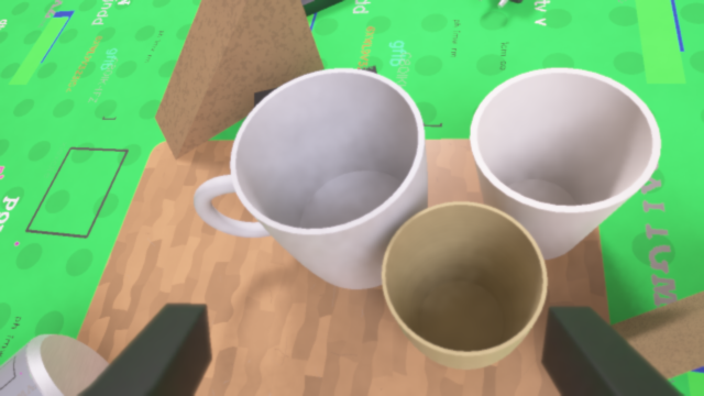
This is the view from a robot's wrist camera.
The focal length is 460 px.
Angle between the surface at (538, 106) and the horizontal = 82 deg
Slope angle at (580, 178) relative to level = 82 deg
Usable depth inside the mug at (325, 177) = 9 centimeters
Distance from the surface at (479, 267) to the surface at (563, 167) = 9 centimeters
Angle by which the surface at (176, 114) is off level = 39 deg
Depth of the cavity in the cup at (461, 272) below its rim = 8 centimeters
